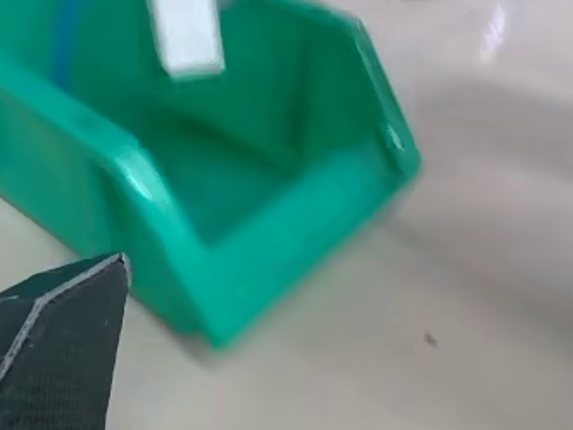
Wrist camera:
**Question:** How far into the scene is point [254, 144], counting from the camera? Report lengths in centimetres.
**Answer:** ~30.9 cm

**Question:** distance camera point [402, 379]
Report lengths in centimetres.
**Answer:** ~22.4 cm

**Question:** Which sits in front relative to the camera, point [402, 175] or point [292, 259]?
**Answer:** point [292, 259]

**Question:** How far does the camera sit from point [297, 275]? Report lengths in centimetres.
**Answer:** ~23.5 cm

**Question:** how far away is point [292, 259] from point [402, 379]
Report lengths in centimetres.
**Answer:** ~5.4 cm

